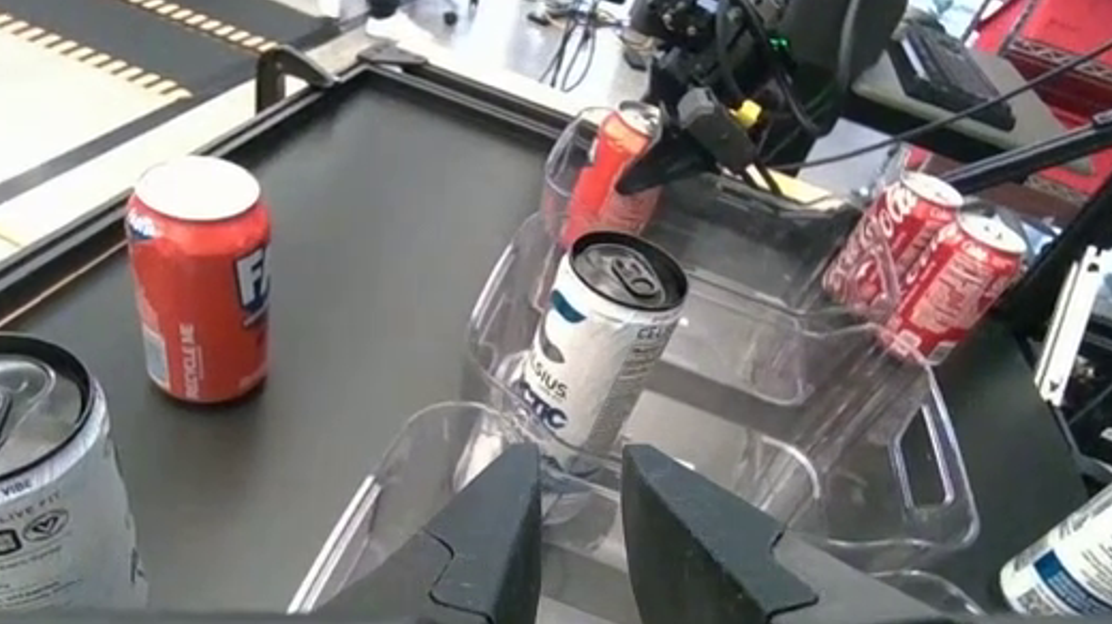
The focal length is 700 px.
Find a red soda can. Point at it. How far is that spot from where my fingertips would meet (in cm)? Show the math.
Where the fingertips would meet: at (589, 479), depth ≈ 11.0 cm
Red soda can: at (963, 272), depth ≈ 54.3 cm
Forward = object depth - fingertip depth = 54.3 - 11.0 = 43.3 cm
Right of the fingertips ≈ 33.6 cm
Down from the fingertips ≈ -8.7 cm
Distance = sqrt(forward^2 + right^2 + down^2) = sqrt(43.3^2 + 33.6^2 + (-8.7)^2) = 55.5 cm
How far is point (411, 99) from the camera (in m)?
0.75
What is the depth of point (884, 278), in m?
0.61
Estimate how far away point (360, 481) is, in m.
0.38
